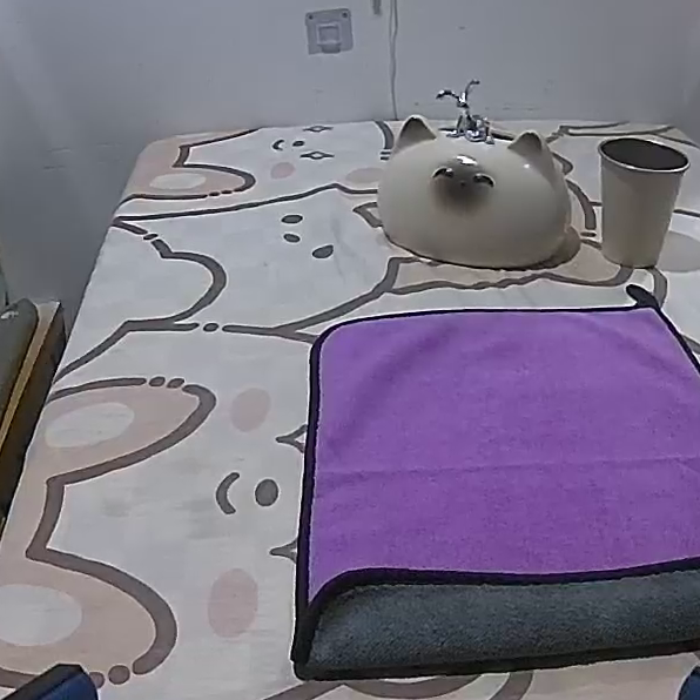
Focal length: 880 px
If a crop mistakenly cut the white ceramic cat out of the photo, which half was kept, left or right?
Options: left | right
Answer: left
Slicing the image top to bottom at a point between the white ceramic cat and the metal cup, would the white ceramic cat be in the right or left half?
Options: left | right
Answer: left
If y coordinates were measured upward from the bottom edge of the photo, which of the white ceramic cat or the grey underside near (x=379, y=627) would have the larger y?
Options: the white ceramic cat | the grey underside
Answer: the white ceramic cat
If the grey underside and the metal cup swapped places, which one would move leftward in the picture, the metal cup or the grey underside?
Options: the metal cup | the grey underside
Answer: the metal cup
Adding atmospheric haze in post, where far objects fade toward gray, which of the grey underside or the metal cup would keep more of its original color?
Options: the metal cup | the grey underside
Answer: the grey underside
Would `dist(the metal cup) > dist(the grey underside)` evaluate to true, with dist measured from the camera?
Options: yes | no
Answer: yes
